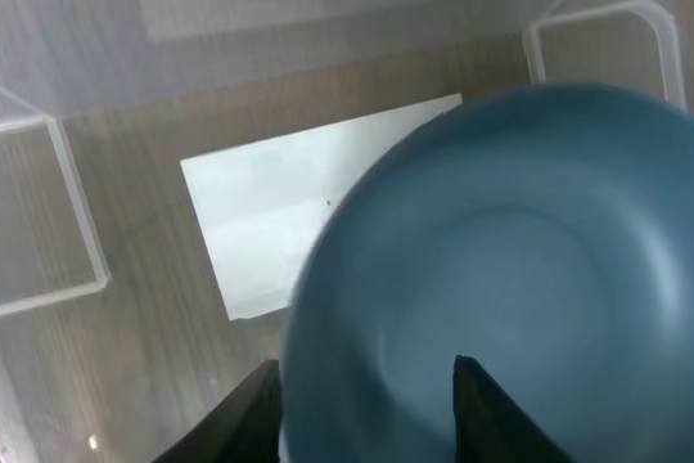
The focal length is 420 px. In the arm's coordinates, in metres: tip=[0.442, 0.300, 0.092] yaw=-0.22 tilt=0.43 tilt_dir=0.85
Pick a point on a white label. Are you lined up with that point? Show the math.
White label: pixel (273, 219)
Spot straight below the gripper: (312, 295)
Error right in the image ≈ -0.017 m
Error up in the image ≈ 0.035 m
Image right, in the arm's axes = (cos(yaw), sin(yaw)) = (cos(-0.22), sin(-0.22)) = (0.976, -0.218)
Image up, in the arm's axes = (-sin(yaw), cos(yaw)) = (0.218, 0.976)
Move = error right * image right + error up * image up = -0.017 * (0.976, -0.218) + 0.035 * (0.218, 0.976) = (-0.009, 0.038) m
Target = tip + move = (0.442, 0.300) + (-0.009, 0.038) = (0.433, 0.338) m
Length of the move = sqrt((-0.009)^2 + 0.038^2) = 0.039 m
Lined up (within 0.02 m)? 0.039 >= 0.02, so no
